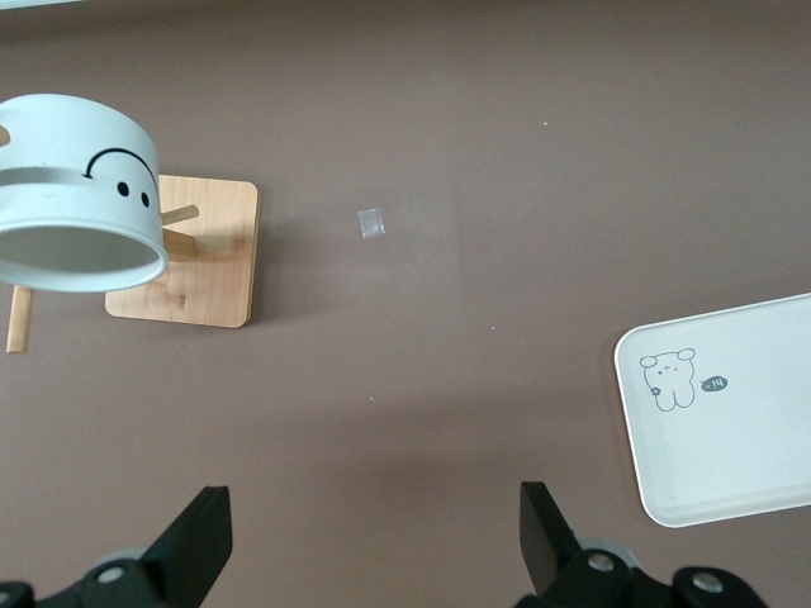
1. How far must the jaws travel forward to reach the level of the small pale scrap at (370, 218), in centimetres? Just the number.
38.7
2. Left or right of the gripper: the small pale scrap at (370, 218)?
left
